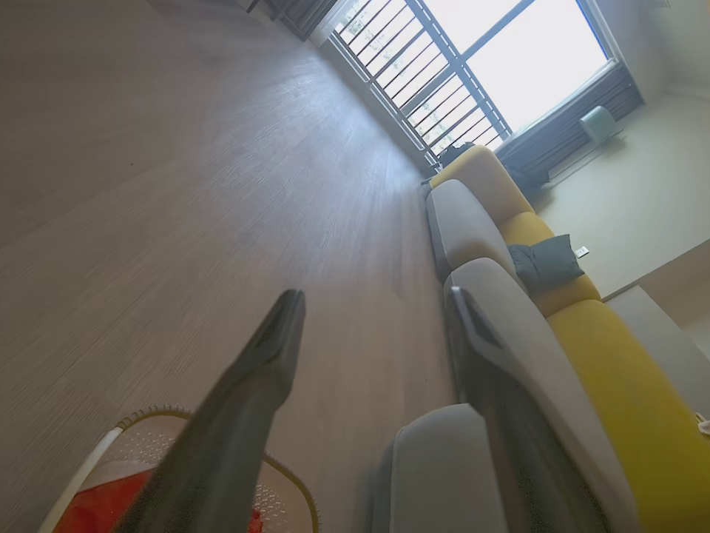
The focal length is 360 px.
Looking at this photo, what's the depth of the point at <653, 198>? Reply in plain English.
The distance between the lens and the point at <653, 198> is 2.31 metres.
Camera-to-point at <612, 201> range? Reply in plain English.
From the viewpoint of this photo, the point at <612, 201> is 2.57 metres away.
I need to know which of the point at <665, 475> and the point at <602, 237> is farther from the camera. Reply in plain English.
Of the two, the point at <665, 475> and the point at <602, 237>, the farther is the point at <602, 237>.
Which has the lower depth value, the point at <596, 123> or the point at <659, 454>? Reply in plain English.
Between the point at <596, 123> and the point at <659, 454>, the one closer to the camera is the point at <659, 454>.
